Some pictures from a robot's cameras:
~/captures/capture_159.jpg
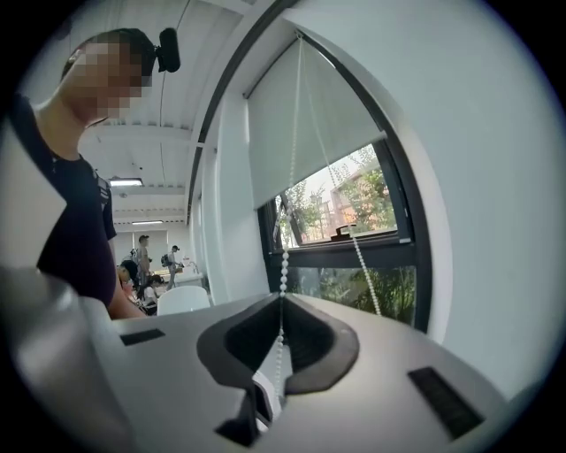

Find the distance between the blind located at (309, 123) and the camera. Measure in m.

I'd estimate 0.492m.

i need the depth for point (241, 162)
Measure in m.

I'd say 0.830m.

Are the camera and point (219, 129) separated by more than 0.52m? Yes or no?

yes

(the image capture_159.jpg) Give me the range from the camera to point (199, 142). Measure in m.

Around 1.539m.

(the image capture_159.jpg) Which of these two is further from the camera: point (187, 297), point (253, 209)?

The farther one is point (187, 297).

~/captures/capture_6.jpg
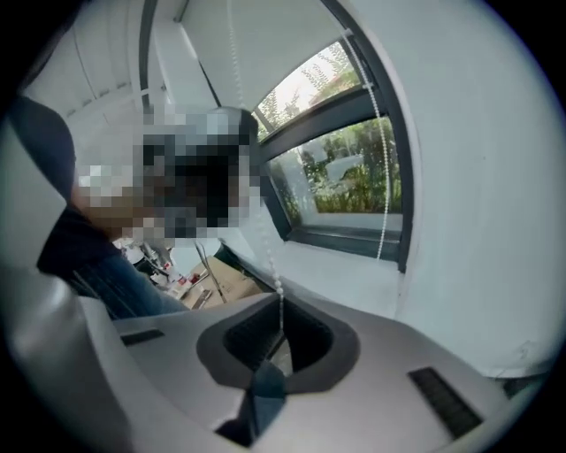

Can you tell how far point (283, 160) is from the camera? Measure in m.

Close to 0.839m.

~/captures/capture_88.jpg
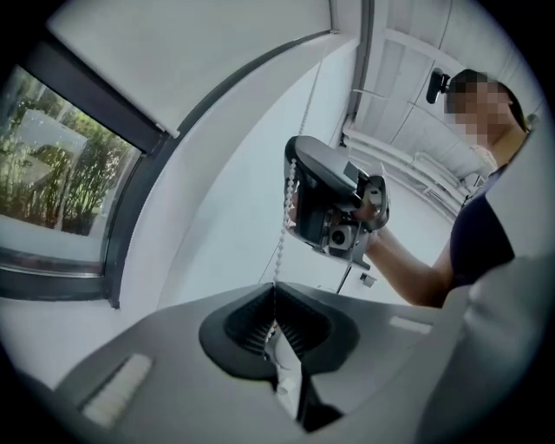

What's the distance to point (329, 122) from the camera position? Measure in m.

Roughly 0.727m from the viewpoint.

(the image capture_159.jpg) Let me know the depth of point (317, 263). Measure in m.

Estimated at 0.566m.

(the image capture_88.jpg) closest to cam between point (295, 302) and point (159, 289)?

Point (295, 302) is the nearer one.

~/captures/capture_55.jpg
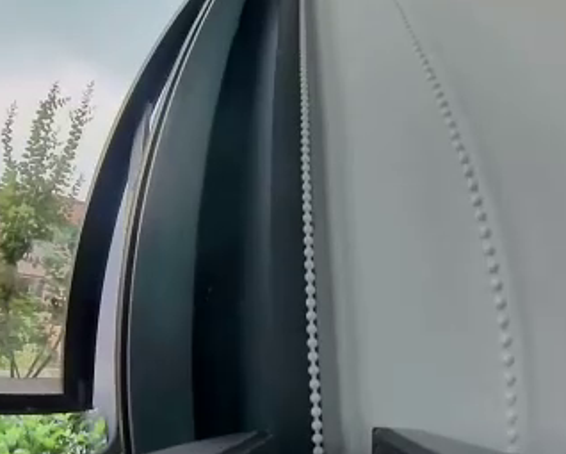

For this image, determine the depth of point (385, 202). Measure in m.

Approximately 0.112m.

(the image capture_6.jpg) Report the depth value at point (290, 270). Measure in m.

0.755m from the camera.

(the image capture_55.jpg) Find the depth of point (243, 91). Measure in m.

It's 0.157m away.

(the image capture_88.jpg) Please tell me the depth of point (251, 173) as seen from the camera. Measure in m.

About 0.310m from the camera.

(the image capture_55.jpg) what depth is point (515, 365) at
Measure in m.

About 0.060m from the camera.

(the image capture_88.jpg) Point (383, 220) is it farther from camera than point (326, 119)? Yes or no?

no

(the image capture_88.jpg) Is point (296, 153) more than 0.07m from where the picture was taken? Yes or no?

yes

